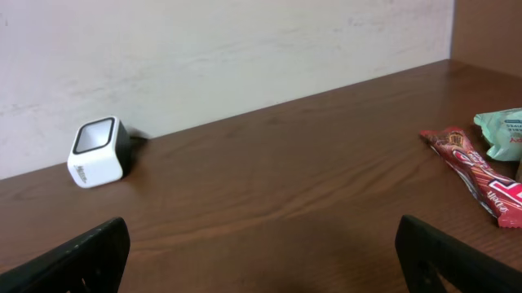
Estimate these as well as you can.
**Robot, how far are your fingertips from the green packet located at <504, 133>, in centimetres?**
38.3

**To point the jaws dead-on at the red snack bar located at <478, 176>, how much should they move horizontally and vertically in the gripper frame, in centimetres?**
24.4 to the right, 8.2 down

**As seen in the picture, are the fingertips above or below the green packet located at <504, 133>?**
below

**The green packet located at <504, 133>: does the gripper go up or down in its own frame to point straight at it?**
down

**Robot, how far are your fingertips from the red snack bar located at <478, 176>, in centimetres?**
31.6

